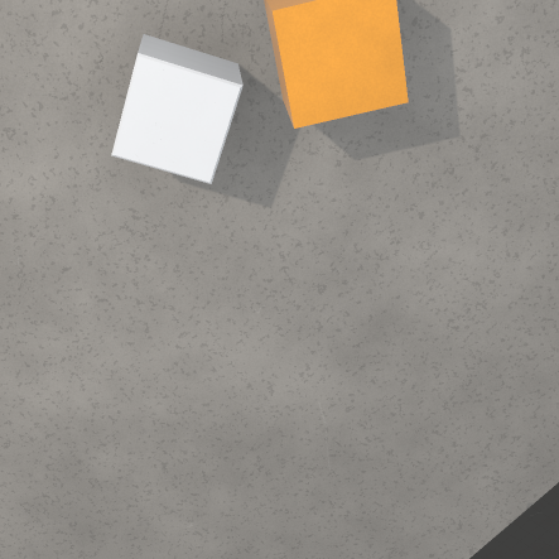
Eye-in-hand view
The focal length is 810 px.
Input: Exercise: find the lateral displacement from the fingertips to the cube located at <337, 57>. Measure in mm.
Output: Right 47 millimeters
Input: left or right for the point at <56, 414>
Output: Left
Input: 300 millimeters forward along the gripper axis — would that still leave it short of the cube located at <178, 110>?
Output: No
Input: After a 95 millimeters push forward along its pointing axis, is the end effector still shy of the cube located at <337, 57>?
Output: Yes
Input: Operator question: is the point at <391, 112> to the gripper's left in this view?
Output: No
